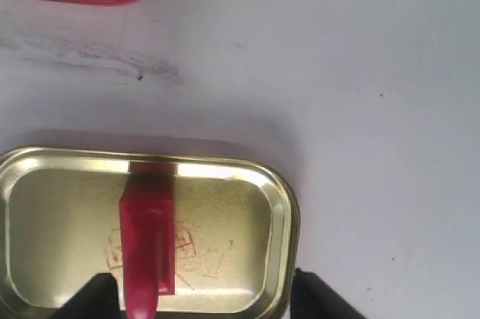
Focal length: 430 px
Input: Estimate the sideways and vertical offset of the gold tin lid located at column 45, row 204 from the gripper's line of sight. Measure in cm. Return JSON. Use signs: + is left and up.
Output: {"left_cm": 6.8, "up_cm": 0.1}
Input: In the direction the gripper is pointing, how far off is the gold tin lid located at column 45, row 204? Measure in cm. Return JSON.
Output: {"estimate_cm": 6.9}
